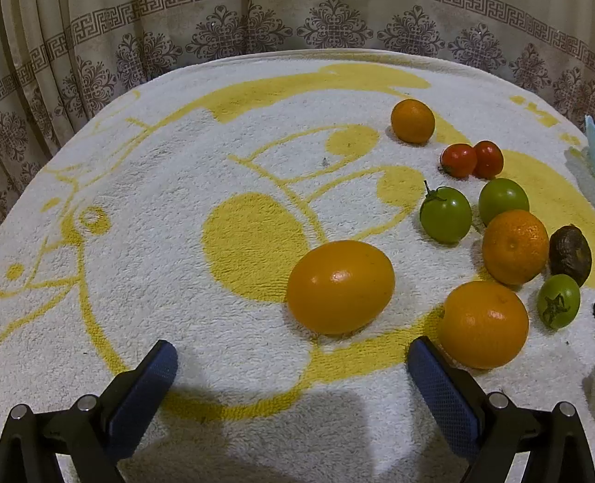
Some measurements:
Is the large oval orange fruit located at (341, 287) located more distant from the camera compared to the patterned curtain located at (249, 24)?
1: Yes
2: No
2
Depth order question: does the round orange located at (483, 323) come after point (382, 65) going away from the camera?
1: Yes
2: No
2
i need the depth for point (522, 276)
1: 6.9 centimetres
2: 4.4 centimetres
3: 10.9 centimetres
3
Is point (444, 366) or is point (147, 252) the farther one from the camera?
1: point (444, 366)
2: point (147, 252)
2
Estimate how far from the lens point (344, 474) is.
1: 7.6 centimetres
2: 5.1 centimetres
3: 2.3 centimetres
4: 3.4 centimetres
1
